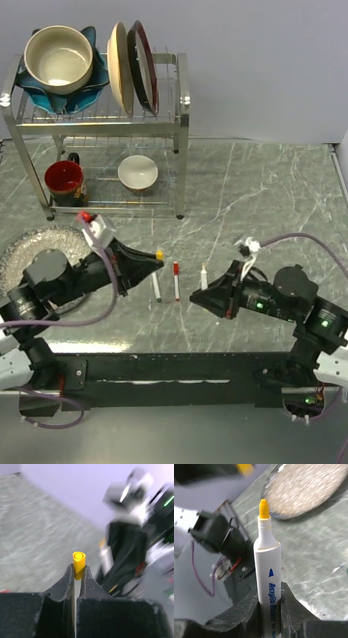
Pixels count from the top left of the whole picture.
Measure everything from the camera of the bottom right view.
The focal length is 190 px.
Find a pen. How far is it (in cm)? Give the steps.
Pixel: (267, 569)
Edges: (256, 575), (280, 575)
Size in pixels = 280 - 256 = 24 px
Real size ≈ 1.3 cm
Distance from the camera = focal length * real size / size in pixels = 190 * 1.3 / 24 = 10.3 cm
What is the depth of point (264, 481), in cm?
66.3
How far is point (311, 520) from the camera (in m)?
0.462
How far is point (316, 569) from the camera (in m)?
0.397
